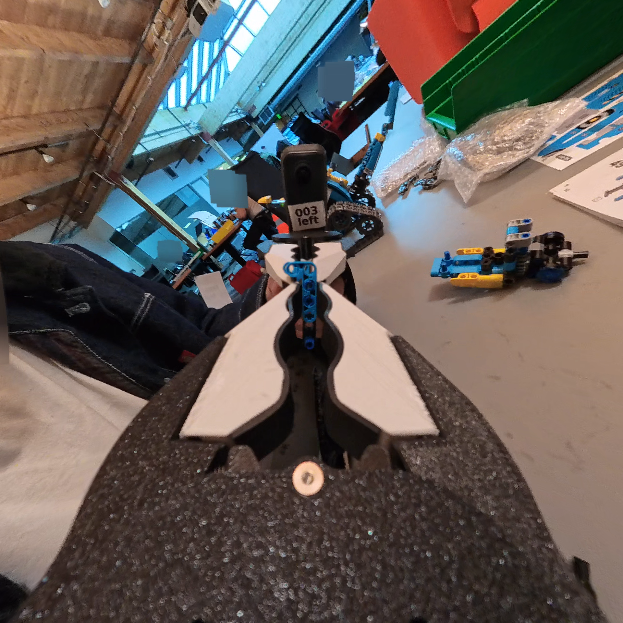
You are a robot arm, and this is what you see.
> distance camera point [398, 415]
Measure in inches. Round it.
about 3 in
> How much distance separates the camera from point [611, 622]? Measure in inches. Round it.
about 4 in
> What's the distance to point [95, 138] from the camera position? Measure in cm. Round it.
about 451 cm
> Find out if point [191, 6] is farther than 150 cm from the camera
yes
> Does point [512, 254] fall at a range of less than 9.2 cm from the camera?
no
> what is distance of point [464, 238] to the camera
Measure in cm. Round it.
about 30 cm
